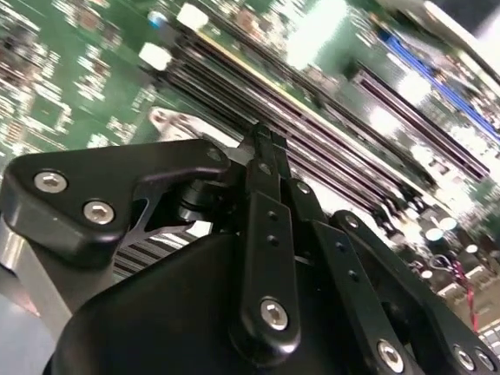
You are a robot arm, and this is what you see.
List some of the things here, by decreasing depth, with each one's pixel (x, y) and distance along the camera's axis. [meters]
1. red wire: [459, 275], 0.188 m
2. black plastic part: [362, 77], 0.141 m

